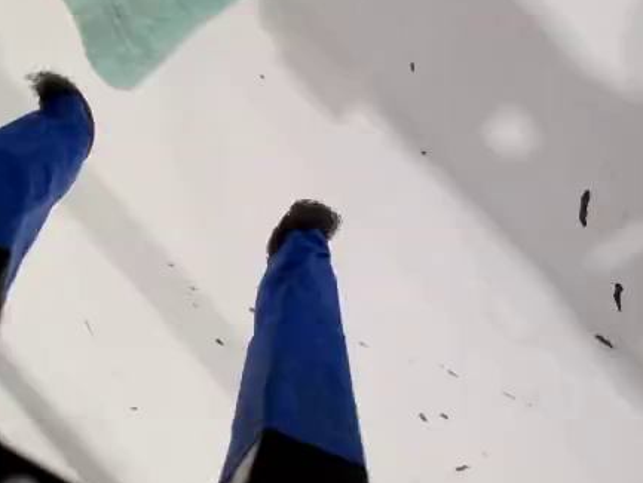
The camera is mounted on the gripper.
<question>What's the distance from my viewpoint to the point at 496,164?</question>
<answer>23.2 cm or so.</answer>
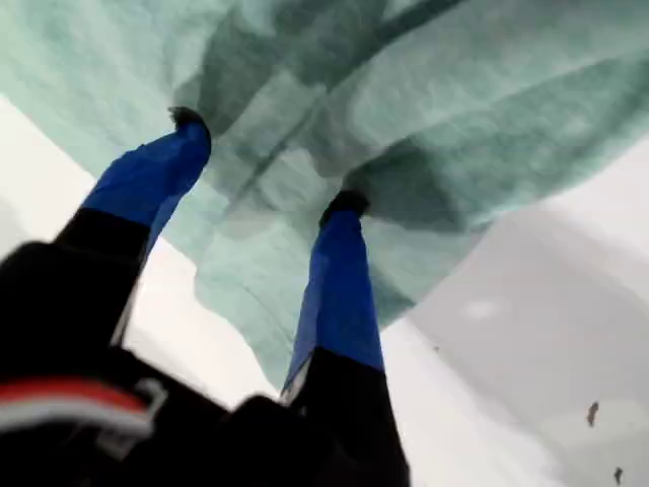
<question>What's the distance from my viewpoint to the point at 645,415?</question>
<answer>18.6 cm or so.</answer>
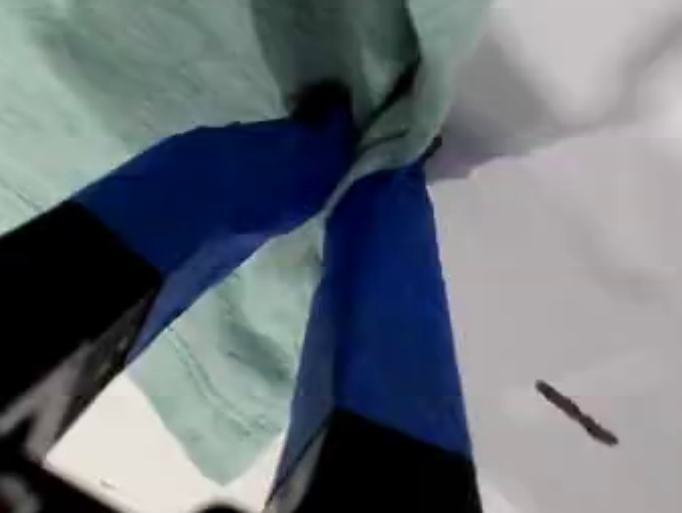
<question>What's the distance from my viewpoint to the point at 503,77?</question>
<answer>14.2 cm or so.</answer>
